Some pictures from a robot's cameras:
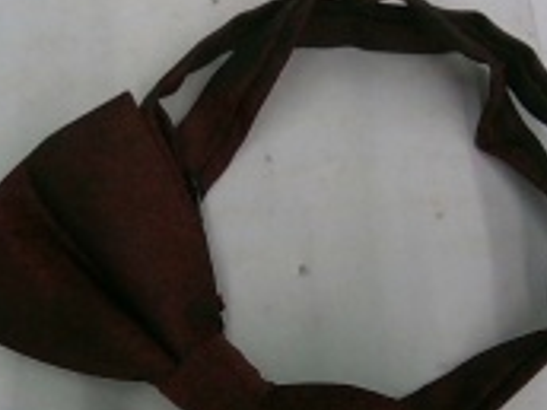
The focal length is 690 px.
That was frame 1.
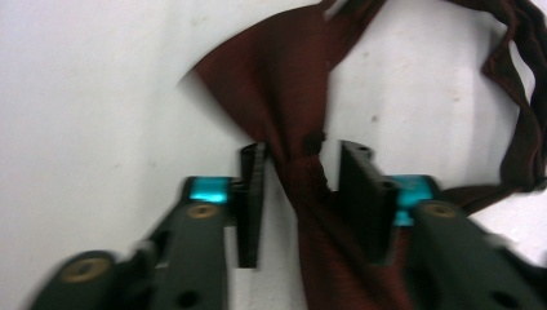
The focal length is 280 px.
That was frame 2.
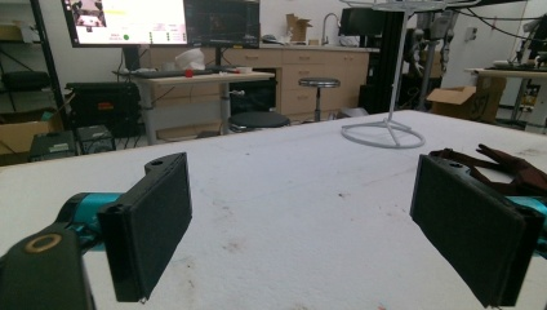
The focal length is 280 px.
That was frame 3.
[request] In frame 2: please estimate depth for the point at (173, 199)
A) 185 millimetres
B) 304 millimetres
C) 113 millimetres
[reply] C
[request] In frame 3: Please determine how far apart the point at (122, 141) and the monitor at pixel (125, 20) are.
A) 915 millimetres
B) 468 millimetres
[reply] A
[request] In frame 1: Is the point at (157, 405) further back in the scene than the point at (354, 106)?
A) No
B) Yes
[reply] A
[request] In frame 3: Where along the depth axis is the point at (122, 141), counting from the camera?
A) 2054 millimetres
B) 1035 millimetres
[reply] A
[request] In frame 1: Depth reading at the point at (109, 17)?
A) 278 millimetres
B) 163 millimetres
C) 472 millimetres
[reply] B
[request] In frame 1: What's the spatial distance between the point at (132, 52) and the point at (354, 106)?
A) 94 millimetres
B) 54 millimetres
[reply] B
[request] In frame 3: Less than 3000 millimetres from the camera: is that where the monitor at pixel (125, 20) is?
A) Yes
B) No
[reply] A
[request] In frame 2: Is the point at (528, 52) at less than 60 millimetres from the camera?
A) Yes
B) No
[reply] B
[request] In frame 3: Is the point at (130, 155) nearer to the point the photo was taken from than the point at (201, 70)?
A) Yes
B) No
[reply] A
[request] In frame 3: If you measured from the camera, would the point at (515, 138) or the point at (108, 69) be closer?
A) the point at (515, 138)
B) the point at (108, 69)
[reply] A
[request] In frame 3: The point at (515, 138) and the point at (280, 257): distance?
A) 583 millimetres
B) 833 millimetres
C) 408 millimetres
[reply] A
